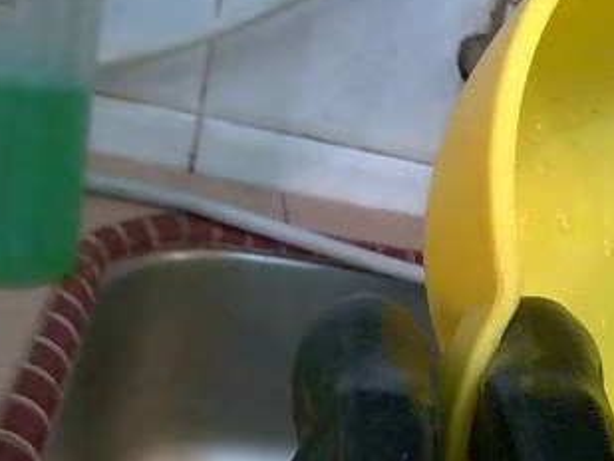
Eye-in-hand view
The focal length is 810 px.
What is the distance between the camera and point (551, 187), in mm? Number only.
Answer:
152
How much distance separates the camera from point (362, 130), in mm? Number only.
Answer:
506
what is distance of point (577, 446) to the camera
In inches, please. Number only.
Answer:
2.6
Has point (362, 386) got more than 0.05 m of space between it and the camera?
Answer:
Yes.
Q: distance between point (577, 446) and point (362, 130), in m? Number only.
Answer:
0.448
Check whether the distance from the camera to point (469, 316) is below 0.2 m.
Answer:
Yes.
